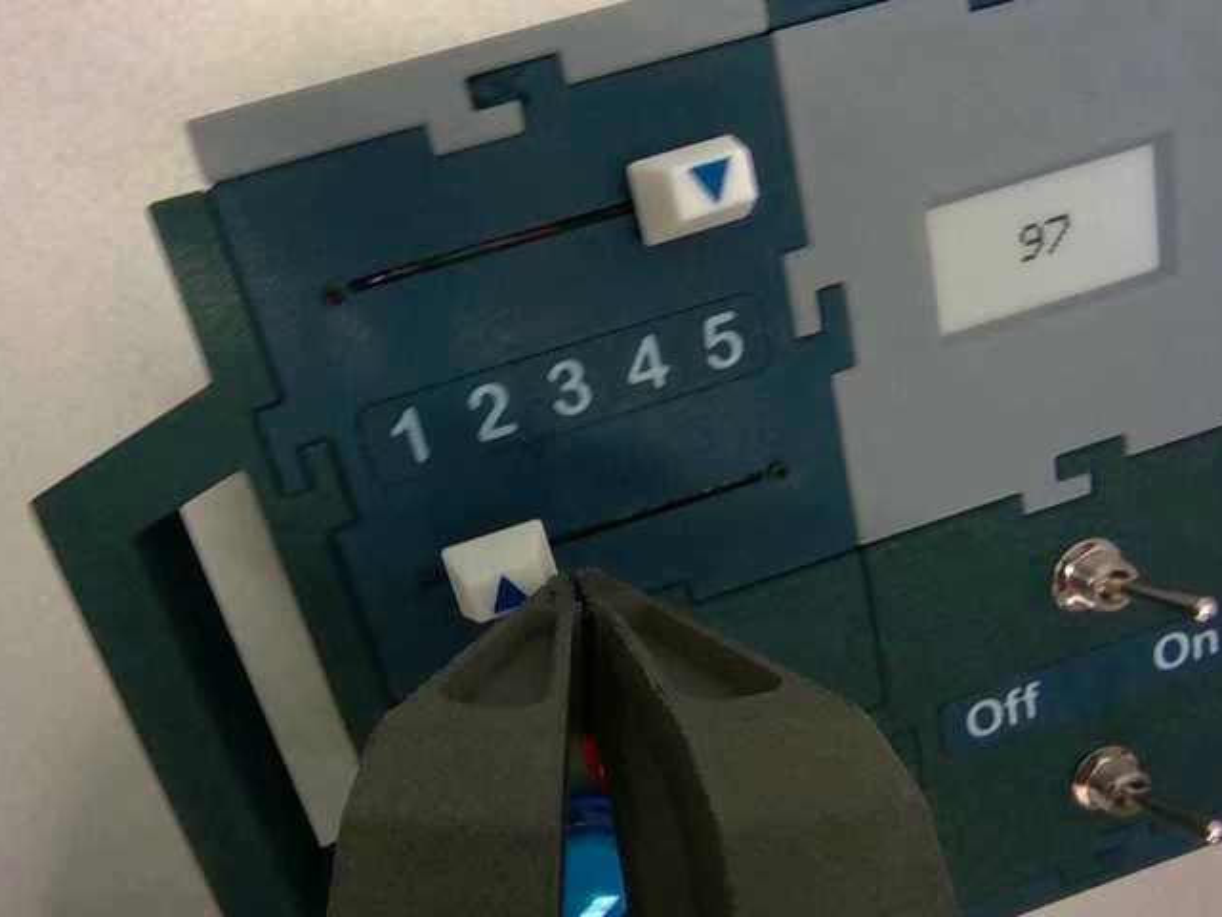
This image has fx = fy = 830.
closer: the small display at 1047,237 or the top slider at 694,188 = top slider
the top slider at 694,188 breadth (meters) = 0.013
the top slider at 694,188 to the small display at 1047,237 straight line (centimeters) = 7.9
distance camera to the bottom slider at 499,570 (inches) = 5.7
